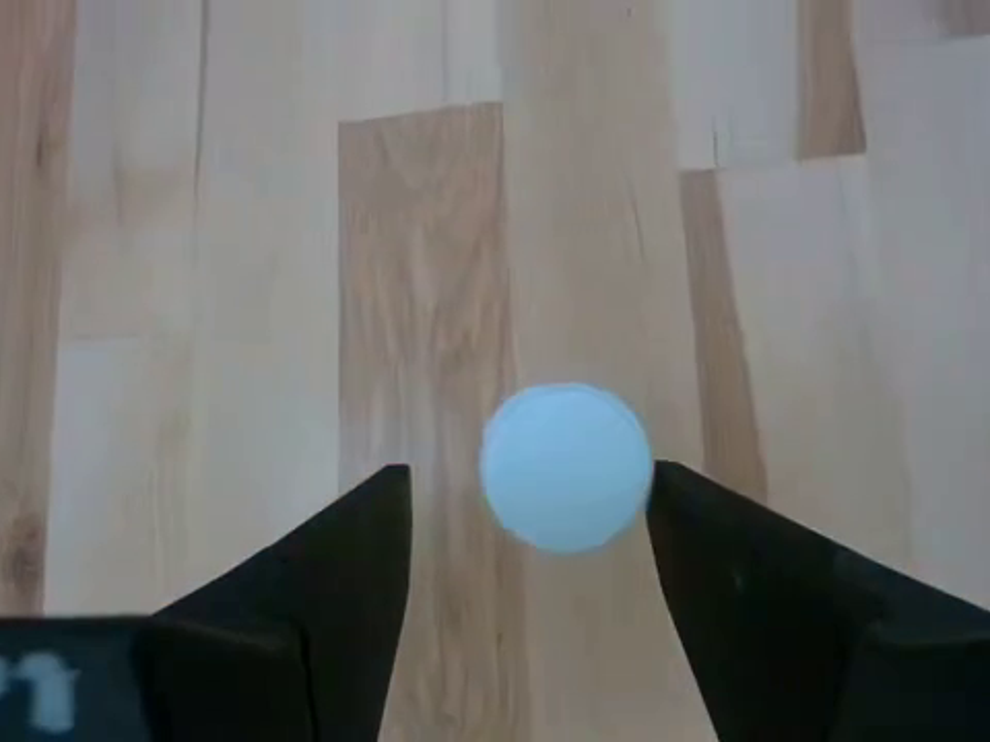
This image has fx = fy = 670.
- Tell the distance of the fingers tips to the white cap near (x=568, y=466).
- The white cap near (x=568, y=466) is 0.7 cm away.
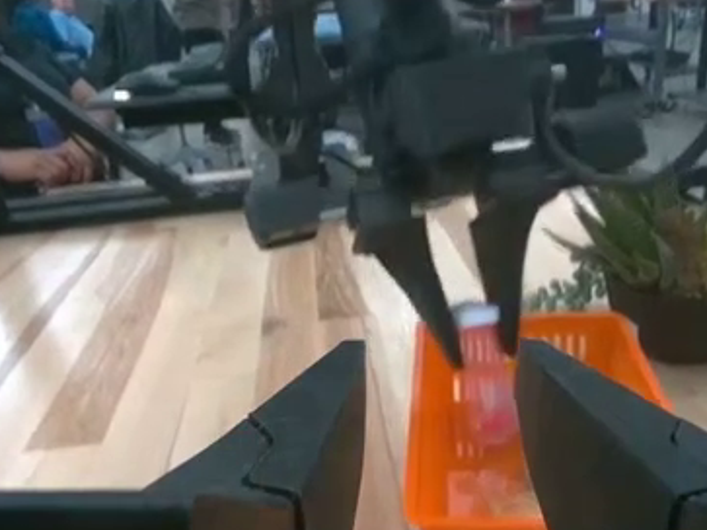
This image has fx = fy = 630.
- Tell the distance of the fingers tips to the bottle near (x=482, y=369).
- The bottle near (x=482, y=369) is 19.3 cm away.
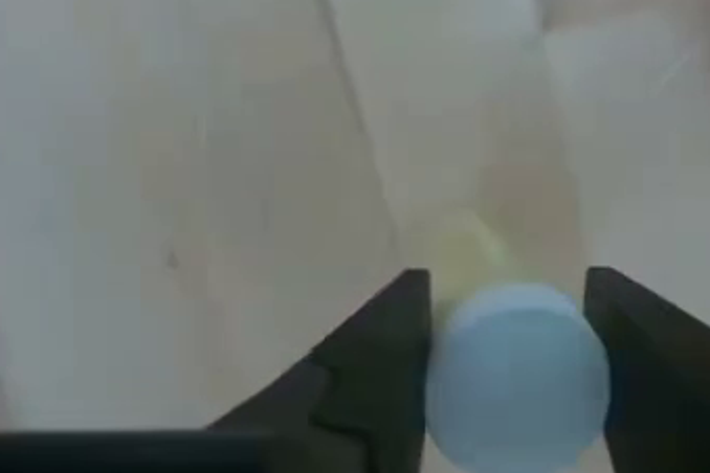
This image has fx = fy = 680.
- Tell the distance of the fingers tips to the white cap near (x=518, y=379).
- The white cap near (x=518, y=379) is 2.1 cm away.
